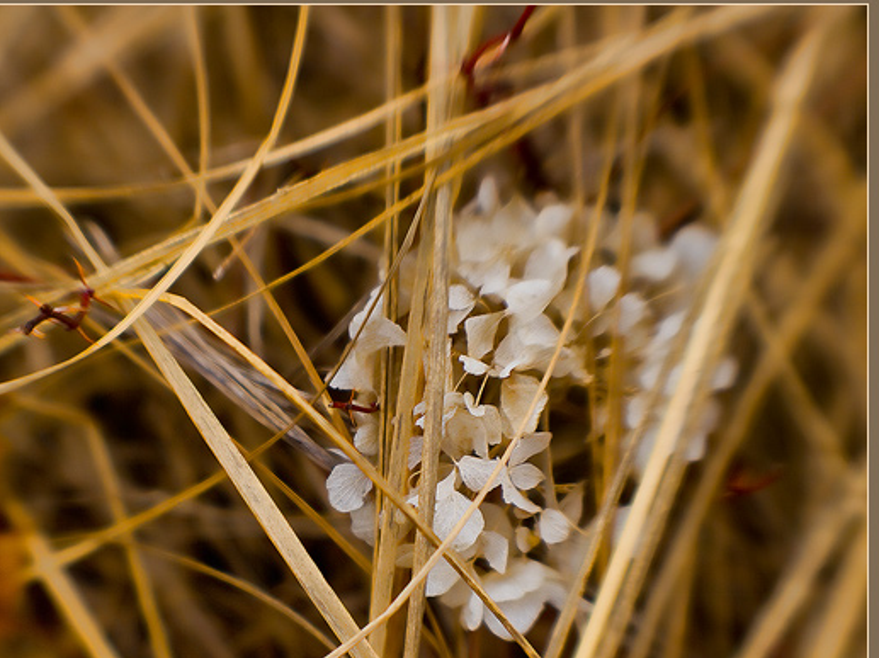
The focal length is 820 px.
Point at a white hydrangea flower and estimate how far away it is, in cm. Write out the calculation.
Position in the image: (510, 395)
Opposite edges: (436, 595), (609, 215)
Size in the image = √((609 - 436)² + (595 - 215)²) = 418 px
Real size ≈ 12.0 cm
Depth = focal length · real size / size in the image = 820 · 12.0 / 418 = 23.5 cm
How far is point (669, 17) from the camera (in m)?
0.26
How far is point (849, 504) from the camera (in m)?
0.27
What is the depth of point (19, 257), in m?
0.31
